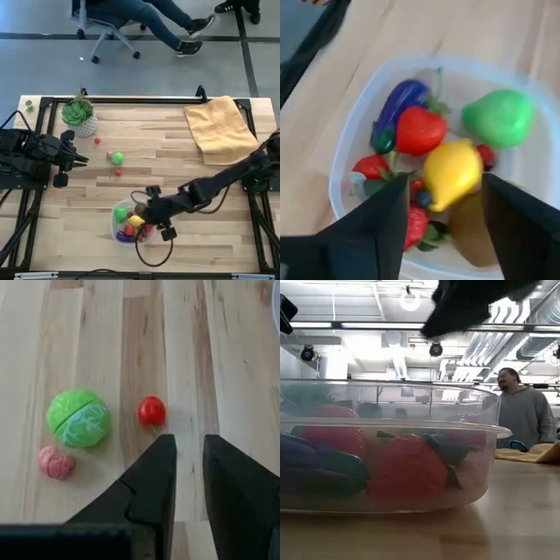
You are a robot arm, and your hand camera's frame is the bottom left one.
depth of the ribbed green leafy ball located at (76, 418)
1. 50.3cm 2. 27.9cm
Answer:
2
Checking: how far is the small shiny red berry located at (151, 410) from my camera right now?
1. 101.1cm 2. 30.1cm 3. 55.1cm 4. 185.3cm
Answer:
2
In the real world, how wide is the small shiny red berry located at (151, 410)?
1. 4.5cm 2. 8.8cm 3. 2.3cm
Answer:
3
